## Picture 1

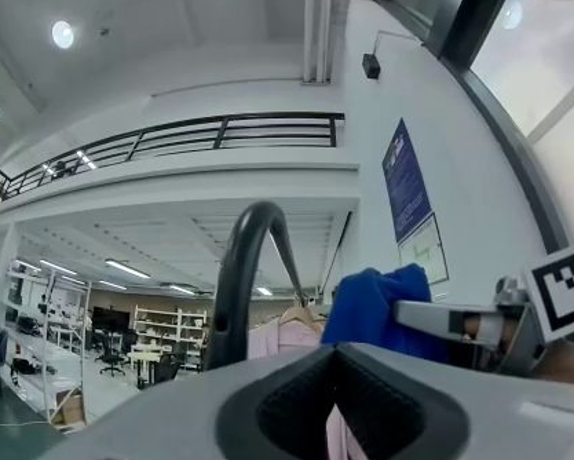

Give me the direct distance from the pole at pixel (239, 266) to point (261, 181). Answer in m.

~1.68 m

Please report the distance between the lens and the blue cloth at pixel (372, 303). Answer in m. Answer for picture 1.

~0.20 m

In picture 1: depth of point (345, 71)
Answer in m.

~2.10 m

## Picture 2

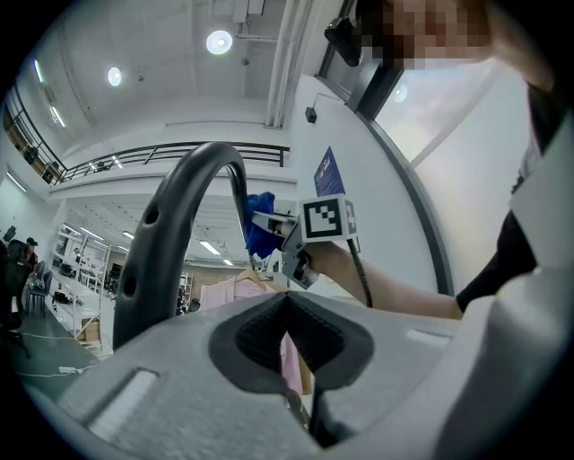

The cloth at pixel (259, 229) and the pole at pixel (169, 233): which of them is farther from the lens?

the cloth

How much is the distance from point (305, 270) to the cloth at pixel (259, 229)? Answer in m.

~0.12 m

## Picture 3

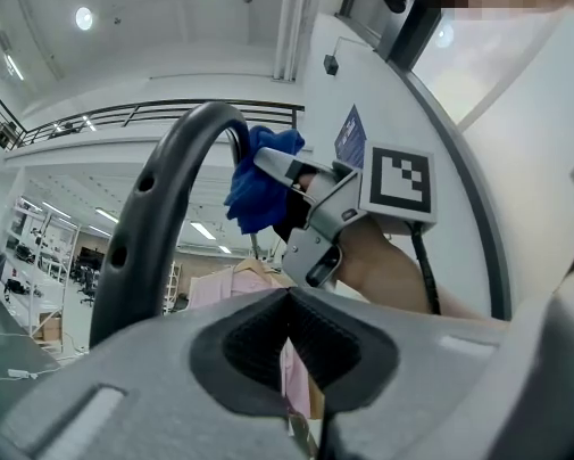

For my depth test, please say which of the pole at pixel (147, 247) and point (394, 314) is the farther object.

point (394, 314)

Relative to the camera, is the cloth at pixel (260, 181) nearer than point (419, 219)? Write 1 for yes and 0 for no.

0

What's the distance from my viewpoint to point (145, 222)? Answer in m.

~0.05 m

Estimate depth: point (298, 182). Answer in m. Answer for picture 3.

~0.16 m

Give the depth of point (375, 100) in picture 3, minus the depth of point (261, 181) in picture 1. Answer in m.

-1.21 m

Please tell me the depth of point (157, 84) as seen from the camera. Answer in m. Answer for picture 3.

~2.07 m

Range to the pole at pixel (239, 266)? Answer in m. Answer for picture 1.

~0.13 m

